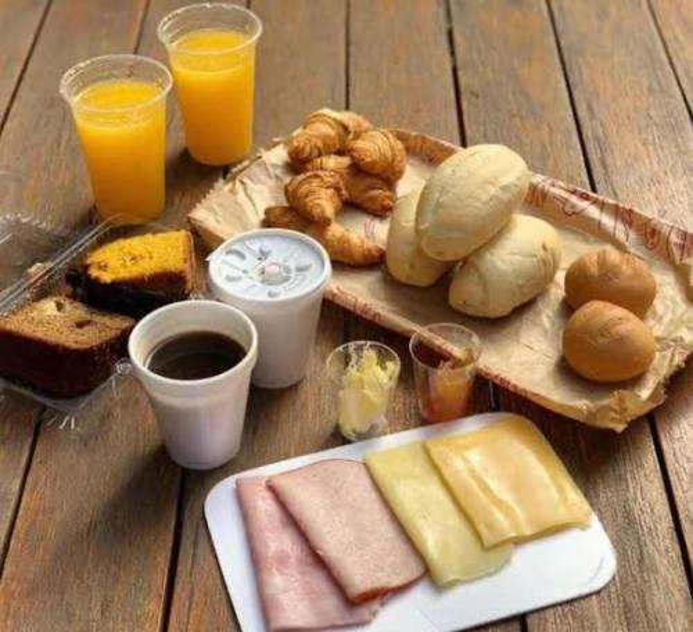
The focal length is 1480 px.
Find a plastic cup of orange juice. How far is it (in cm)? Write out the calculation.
Location: (122, 132)
Endpoints: (111, 56), (135, 222)
Span in the image = √((135 − 111)² + (222 − 56)²) = 168 px
Actual span ≈ 11.2 cm
Depth = focal length × actual span ÷ span in the image = 1480 × 11.2 ÷ 168 = 98.7 cm
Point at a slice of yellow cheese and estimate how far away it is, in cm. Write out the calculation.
Location: (509, 481)
Endpoints: (430, 440), (586, 524)
Span in the image = √((586 − 430)² + (524 − 440)²) = 177 px
Actual span ≈ 9.6 cm
Depth = focal length × actual span ÷ span in the image = 1480 × 9.6 ÷ 177 = 80.3 cm
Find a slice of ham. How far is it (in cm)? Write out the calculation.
Location: (349, 527)
Endpoints: (298, 469), (401, 586)
Span in the image = √((401 − 298)² + (586 − 469)²) = 156 px
Actual span ≈ 8.1 cm
Depth = focal length × actual span ÷ span in the image = 1480 × 8.1 ÷ 156 = 76.8 cm
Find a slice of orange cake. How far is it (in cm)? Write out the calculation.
Location: (137, 272)
Endpoints: (74, 287), (194, 258)
Span in the image = √((194 − 74)² + (287 − 258)²) = 123 px
Actual span ≈ 7.4 cm
Depth = focal length × actual span ÷ span in the image = 1480 × 7.4 ÷ 123 = 89.0 cm
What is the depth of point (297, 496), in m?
0.781
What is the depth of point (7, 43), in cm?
119.0
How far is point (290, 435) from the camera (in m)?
0.834
